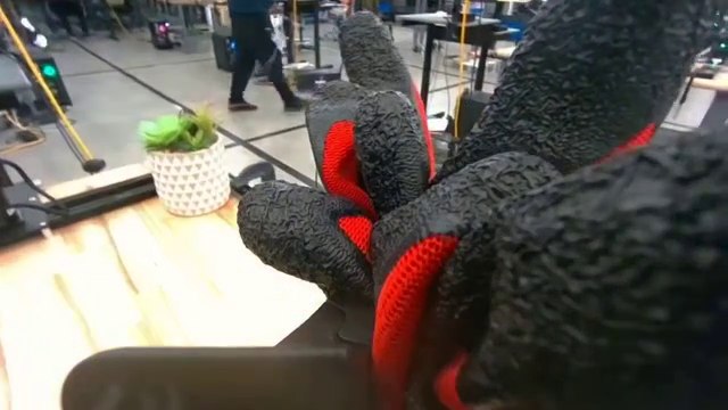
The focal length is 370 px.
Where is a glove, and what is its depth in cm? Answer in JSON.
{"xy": [418, 243], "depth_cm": 5.8}
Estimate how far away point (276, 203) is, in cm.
8.8
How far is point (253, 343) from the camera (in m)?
0.45
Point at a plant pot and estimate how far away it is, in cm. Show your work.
Position in the image: (188, 172)
Edges: (156, 187), (226, 173)
Apparent size = √((226 - 156)² + (187 - 173)²) = 71 px
True size ≈ 12.3 cm
Distance = focal length × true size / apparent size = 370 × 12.3 / 71 = 64.1 cm
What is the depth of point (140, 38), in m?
6.33
